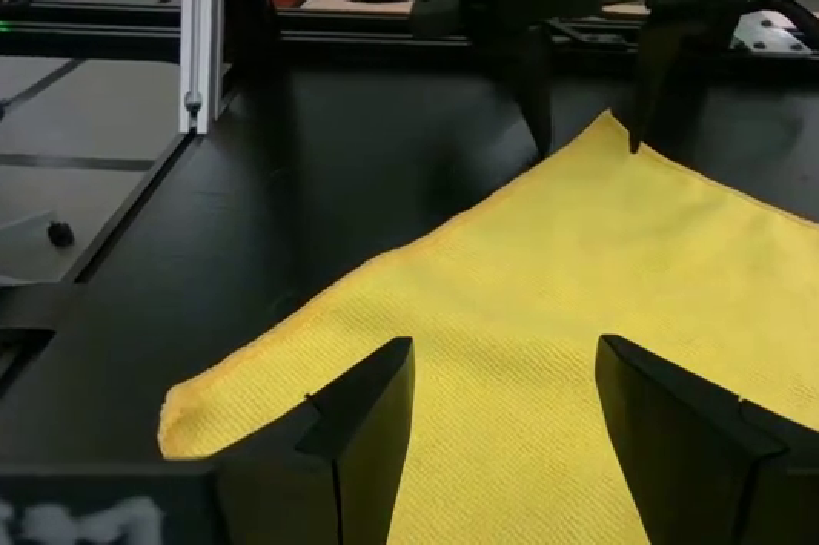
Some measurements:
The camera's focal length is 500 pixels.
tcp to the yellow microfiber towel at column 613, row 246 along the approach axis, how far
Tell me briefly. 13.9 centimetres along the approach axis.
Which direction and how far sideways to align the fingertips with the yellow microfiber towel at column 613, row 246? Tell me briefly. For the yellow microfiber towel at column 613, row 246: 6.6 centimetres to the right.
